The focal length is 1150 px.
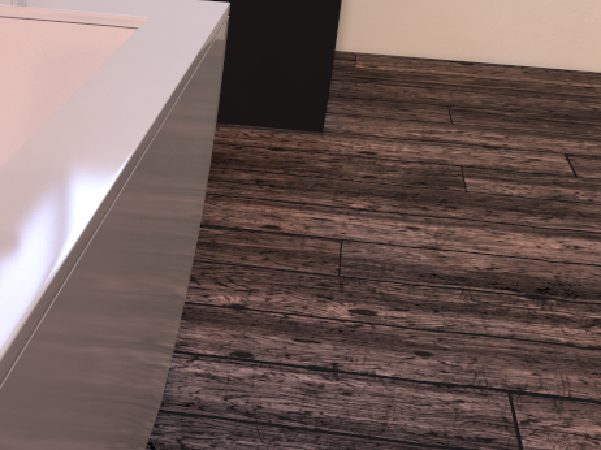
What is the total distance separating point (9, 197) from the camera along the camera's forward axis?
82 cm

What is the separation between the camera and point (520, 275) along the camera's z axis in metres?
2.51

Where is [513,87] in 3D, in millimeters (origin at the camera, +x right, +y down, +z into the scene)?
(716, -464, 4080)

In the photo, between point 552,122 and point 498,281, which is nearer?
point 498,281

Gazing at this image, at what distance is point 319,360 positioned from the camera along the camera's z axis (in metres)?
2.05

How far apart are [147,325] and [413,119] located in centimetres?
250

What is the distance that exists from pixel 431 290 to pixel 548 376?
0.37 metres

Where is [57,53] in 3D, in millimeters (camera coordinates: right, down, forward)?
(-312, -221, 1472)

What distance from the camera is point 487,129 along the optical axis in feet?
11.7

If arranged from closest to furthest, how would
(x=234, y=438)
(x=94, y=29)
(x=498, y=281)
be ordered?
(x=94, y=29) → (x=234, y=438) → (x=498, y=281)

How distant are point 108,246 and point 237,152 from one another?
228 cm

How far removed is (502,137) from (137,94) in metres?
2.50

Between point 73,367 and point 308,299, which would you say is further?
point 308,299

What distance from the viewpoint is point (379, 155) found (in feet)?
10.6

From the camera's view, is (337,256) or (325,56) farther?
(325,56)

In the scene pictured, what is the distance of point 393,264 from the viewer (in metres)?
2.50

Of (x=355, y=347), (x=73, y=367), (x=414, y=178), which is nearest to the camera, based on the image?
(x=73, y=367)

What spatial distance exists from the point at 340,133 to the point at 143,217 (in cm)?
238

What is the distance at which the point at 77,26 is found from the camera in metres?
1.46

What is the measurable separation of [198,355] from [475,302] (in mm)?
626

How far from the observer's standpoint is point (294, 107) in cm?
336

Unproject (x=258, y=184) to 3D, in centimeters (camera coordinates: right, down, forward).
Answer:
(-11, -10, 291)

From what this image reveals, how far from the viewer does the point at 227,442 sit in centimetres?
177
